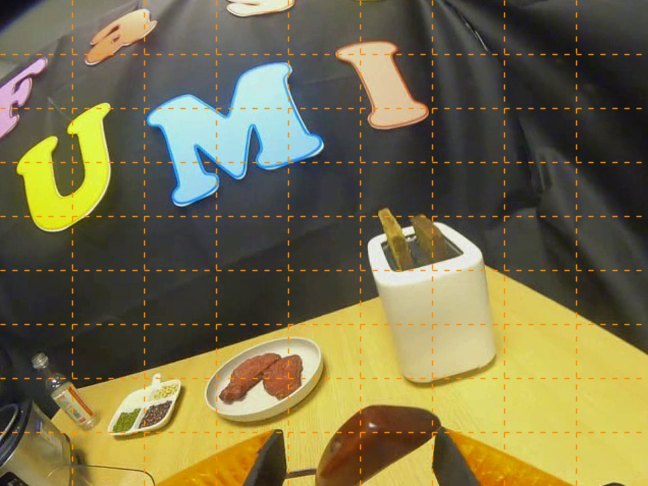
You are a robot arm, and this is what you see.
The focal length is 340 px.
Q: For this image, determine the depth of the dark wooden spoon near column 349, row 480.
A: about 3.5 inches
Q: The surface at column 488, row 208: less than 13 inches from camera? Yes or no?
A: no
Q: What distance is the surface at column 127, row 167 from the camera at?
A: about 26.2 inches
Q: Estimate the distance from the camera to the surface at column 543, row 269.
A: about 26.6 inches
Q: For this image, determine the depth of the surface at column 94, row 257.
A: about 26.2 inches
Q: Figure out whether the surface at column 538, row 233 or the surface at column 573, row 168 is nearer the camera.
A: the surface at column 573, row 168
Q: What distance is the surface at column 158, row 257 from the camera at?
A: about 27.3 inches
